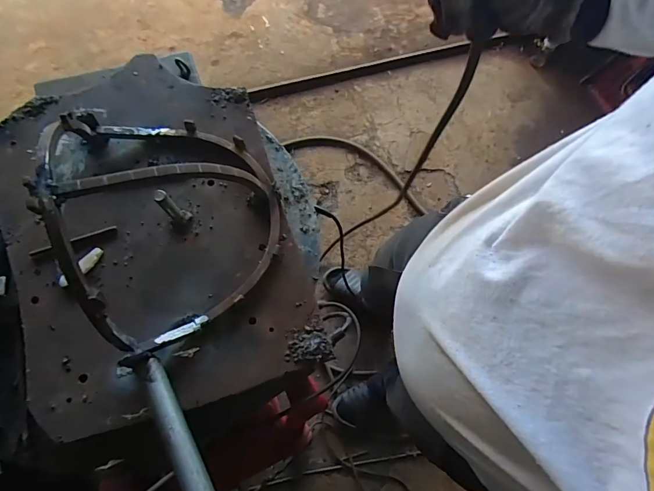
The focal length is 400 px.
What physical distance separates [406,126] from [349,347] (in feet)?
2.761

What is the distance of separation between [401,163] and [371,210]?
8.75 inches

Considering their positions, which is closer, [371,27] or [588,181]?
[588,181]

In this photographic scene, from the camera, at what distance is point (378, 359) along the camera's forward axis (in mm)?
1214

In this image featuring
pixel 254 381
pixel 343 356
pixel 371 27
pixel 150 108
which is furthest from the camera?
pixel 371 27

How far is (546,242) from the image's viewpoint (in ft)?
0.761

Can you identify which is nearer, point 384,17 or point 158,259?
point 158,259

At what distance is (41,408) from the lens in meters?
0.374

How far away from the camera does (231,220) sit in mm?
440

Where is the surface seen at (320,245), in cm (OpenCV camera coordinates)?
(-2.1, -0.1, 132.7)

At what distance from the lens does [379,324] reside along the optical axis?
4.016 feet

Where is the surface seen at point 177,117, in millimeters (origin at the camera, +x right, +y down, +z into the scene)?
(-180, -153, 483)

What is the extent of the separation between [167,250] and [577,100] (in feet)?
5.846

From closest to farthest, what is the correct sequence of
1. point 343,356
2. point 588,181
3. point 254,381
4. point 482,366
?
point 588,181, point 482,366, point 254,381, point 343,356

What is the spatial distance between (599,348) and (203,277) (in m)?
0.345

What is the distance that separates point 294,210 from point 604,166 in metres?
0.321

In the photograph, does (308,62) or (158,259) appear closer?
(158,259)

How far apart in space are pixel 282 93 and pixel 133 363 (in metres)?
1.326

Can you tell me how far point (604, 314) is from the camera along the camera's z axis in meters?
0.202

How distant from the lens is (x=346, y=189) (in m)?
1.411

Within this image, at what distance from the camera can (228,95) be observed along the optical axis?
492 millimetres

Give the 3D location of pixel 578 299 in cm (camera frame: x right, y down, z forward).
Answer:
(13.3, 2.9, 21.3)

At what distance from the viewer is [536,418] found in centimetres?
21.7
